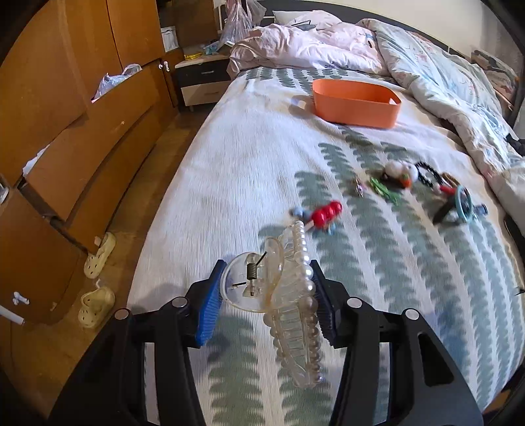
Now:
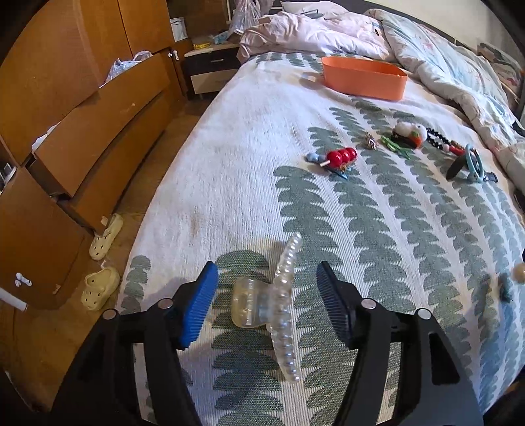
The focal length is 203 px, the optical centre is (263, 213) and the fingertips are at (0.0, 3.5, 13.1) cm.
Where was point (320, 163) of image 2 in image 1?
[305, 223]
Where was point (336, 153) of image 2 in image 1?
[320, 212]
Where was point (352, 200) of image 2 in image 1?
[334, 259]
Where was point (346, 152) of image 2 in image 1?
[331, 209]
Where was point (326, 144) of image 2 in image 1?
[312, 193]
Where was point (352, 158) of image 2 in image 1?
[337, 212]
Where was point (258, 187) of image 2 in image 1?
[243, 251]
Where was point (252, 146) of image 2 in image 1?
[237, 200]
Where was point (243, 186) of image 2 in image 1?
[230, 249]
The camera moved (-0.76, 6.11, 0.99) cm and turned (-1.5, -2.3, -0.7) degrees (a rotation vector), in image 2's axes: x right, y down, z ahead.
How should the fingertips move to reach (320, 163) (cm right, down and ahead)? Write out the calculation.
In image 1: (305, 223)
Lens distortion: small
Without the rotation = (305, 223) rotated by (1.5, 2.3, 0.7) degrees = (313, 218)
Disparity in y = 218 - 163 = 55 px
Pixels from centre = 218 - 213 = 5 px
Depth = (focal length * move down - pixels from centre * move ahead) / disparity = (203 * 6.11 - 5 * 0.99) / 55 = (1240.33 - 4.95) / 55 = 1235.38 / 55 = 22.5 cm
Right of the camera ≈ 6.6 cm
Down from the camera ≈ -5.9 cm
From the fingertips = (right, down, depth) - fingertips = (6.6, -5.9, 22.5) - (0.0, 3.5, 13.1) = (6.6, -9.4, 9.4) cm
Between the fingers? no
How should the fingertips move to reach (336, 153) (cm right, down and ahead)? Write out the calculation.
In image 1: (320, 212)
Lens distortion: too large to triangulate
Depth by eye ≈ 20.4 cm
Right of the camera ≈ 7.8 cm
Down from the camera ≈ -6.5 cm
From the fingertips = (right, down, depth) - fingertips = (7.8, -6.5, 20.4) - (0.0, 3.5, 13.1) = (7.8, -10.0, 7.3) cm
Between the fingers? no
